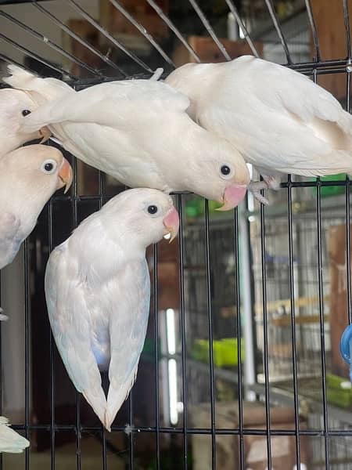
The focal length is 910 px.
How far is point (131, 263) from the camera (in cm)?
50.5
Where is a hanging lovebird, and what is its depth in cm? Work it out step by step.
Location: (140, 137)
Opposite edges: (6, 81), (248, 179)
Size in the image = √((248 − 6)² + (179 − 81)²) = 261 px
True size ≈ 14.0 cm
Distance = focal length × true size / size in the image = 910 × 14.0 / 261 = 48.8 cm
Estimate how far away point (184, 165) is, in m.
0.491
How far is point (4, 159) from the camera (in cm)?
51.0
